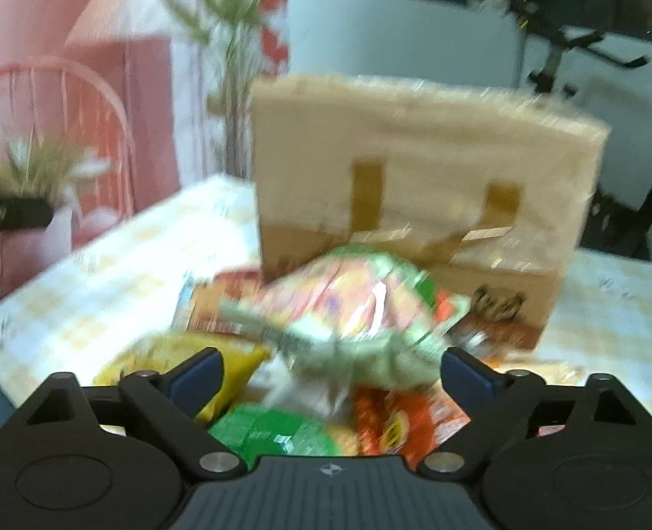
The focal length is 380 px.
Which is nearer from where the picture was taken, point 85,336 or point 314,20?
point 85,336

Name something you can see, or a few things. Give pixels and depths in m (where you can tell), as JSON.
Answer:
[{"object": "orange-red packet", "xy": [402, 427], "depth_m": 0.209}, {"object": "crinkly green-and-pink bag", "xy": [361, 309], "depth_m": 0.224}, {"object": "yellow packet", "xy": [166, 351], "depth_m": 0.242}, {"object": "green packet", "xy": [274, 432]}]

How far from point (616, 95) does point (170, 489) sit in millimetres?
1631

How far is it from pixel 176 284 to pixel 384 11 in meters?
1.258

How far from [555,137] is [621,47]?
1366mm

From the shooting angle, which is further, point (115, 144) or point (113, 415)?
point (115, 144)

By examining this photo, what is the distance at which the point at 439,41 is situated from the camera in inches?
50.63

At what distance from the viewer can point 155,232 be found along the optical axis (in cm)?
54.3

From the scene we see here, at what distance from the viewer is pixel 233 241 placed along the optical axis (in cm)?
51.9

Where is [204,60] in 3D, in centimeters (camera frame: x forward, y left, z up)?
(66.7, 24.8, 41.2)

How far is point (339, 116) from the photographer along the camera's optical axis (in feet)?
0.930

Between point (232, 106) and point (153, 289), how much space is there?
529mm

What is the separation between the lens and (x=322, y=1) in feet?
3.502

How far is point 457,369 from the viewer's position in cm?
10.9

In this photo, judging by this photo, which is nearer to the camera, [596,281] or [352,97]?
[352,97]

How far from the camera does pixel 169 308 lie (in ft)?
1.275

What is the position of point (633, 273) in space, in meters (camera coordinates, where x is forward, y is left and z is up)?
(0.441, -0.464, -0.016)

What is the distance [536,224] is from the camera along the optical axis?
0.872 feet
